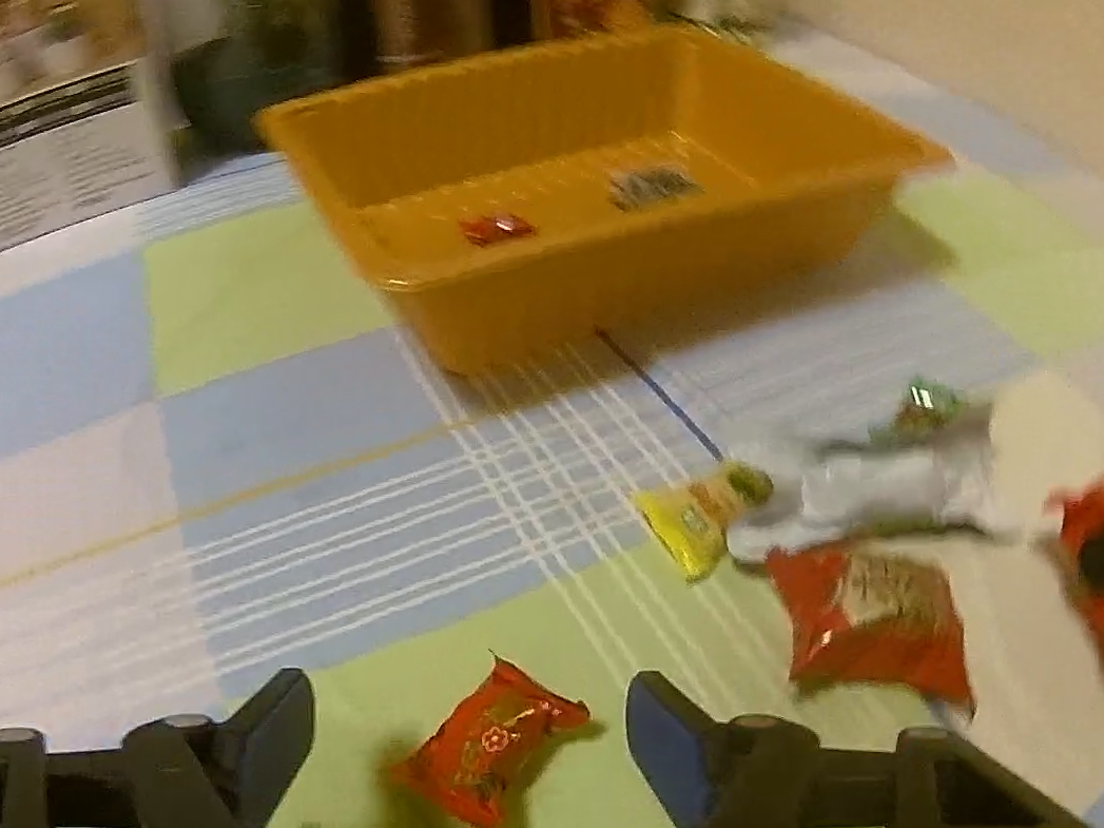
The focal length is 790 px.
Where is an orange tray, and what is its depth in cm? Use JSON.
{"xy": [716, 242], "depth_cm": 27.7}
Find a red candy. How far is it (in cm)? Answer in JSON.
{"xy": [470, 761], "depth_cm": 17.2}
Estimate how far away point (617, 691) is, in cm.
20.1
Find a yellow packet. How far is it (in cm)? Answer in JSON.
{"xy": [688, 518], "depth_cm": 22.6}
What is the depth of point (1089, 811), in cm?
15.3
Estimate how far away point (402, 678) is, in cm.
20.8
